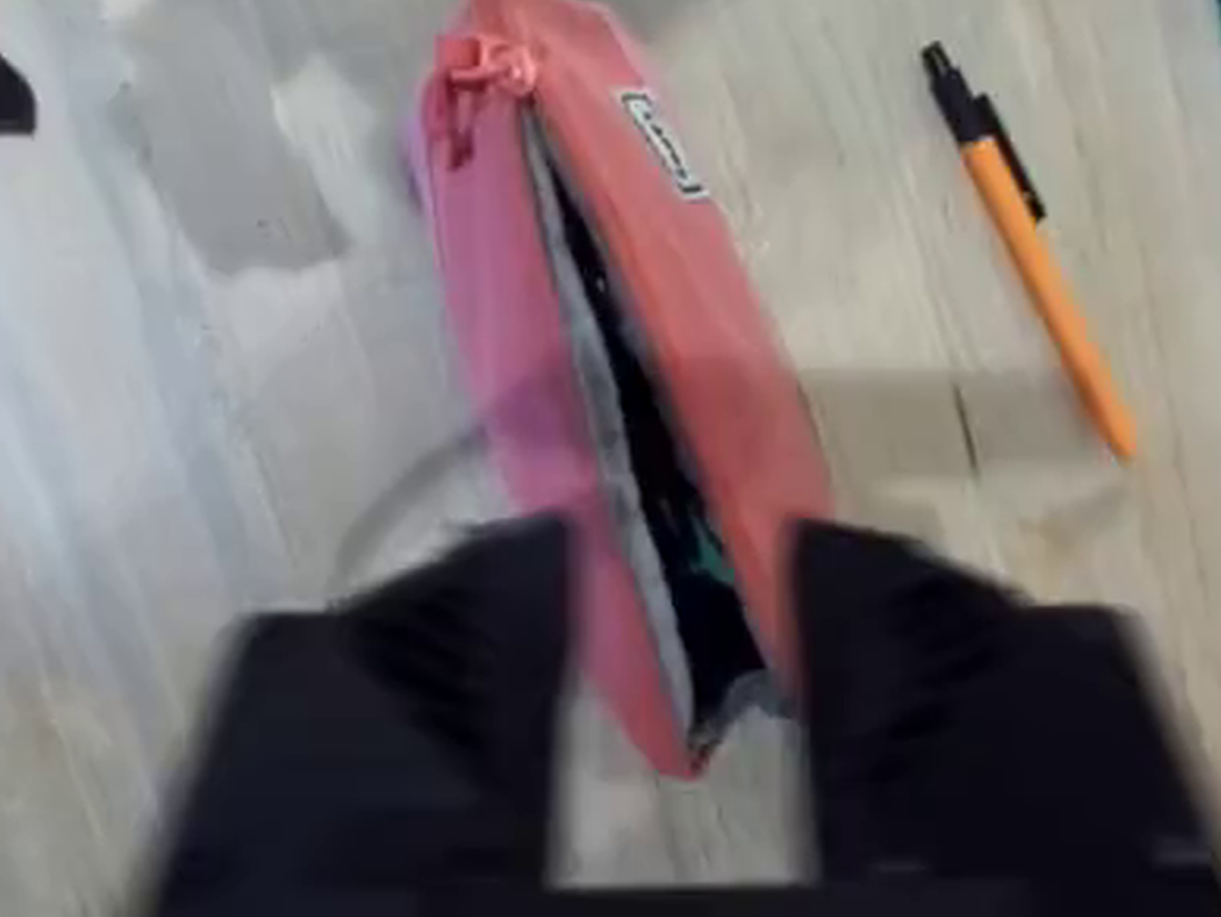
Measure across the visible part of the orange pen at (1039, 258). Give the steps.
True size ≈ 14.5 cm
Opposite edges: (936, 46), (1133, 452)
Size in the image = √((1133 - 936)² + (452 - 46)²) = 451 px
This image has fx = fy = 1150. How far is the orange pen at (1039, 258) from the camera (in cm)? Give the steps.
Depth = focal length · true size / size in the image = 1150 · 14.5 / 451 = 37.0 cm
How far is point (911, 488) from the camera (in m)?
0.38
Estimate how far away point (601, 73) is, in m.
0.30
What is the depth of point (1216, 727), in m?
0.39
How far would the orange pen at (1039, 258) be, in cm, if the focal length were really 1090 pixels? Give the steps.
Depth = focal length · true size / size in the image = 1090 · 14.5 / 451 = 35.0 cm
